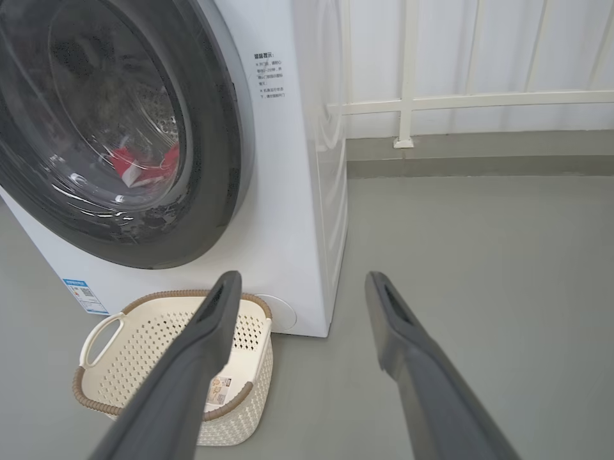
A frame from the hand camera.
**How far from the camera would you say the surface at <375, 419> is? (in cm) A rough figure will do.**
49 cm.

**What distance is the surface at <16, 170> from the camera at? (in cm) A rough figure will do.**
51 cm.

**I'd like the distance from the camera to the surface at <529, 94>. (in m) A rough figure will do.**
1.16 m.

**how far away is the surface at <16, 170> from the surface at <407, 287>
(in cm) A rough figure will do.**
81 cm.

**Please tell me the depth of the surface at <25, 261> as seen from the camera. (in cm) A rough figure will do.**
107 cm.

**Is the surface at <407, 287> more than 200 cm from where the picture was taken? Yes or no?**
No.

